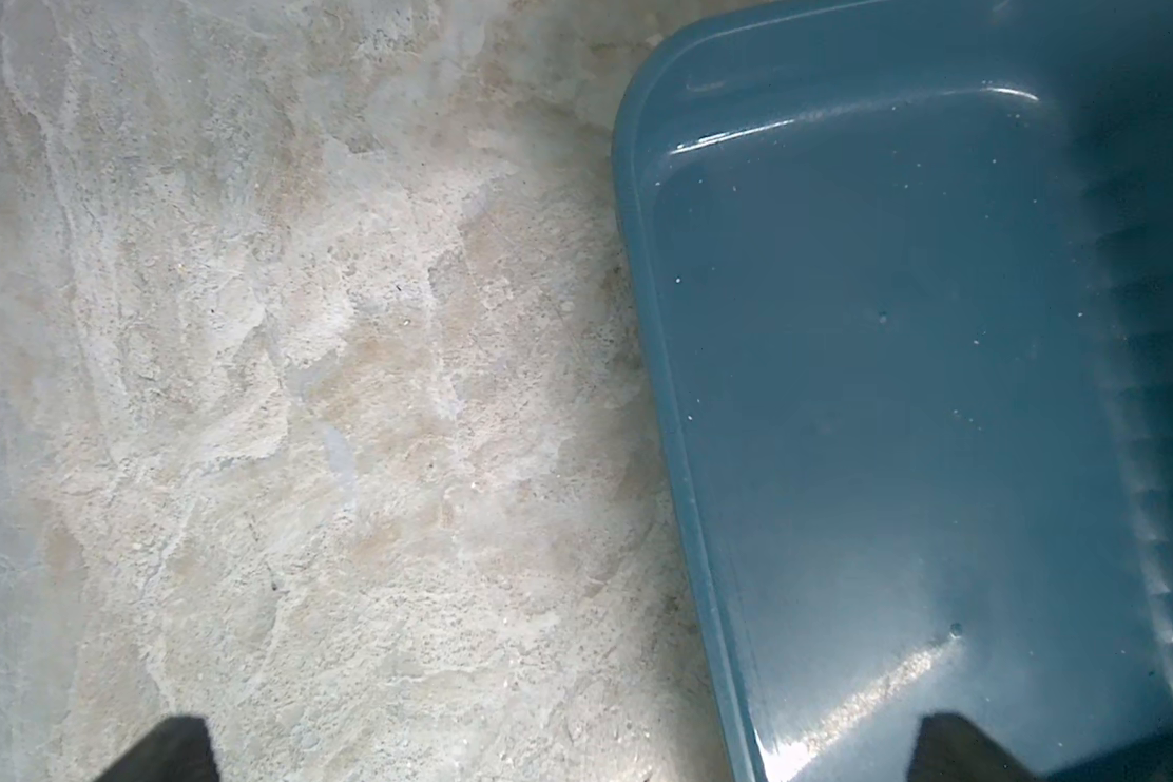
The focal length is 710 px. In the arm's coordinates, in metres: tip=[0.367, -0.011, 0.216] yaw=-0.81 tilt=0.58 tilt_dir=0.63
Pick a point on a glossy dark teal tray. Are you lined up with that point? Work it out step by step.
Glossy dark teal tray: pixel (1012, 476)
Going straight down, the gripper lands at: (521, 517)
Offset right in the image ≈ 0.217 m
Offset up in the image ≈ 0.013 m
Image right, in the arm's axes = (cos(yaw), sin(yaw)) = (cos(-0.81), sin(-0.81)) = (0.689, -0.724)
Image up, in the arm's axes = (-sin(yaw), cos(yaw)) = (0.724, 0.689)
Move = offset right · image right + offset up · image up = 0.217 · (0.689, -0.724) + 0.013 · (0.724, 0.689) = (0.159, -0.148) m
Target = tip + move = (0.367, -0.011) + (0.159, -0.148) = (0.526, -0.159) m
Distance to move = √(0.159² + (-0.148)²) = 0.217 m
Lined up (within 0.02 m)? 0.217 ≥ 0.02, so no
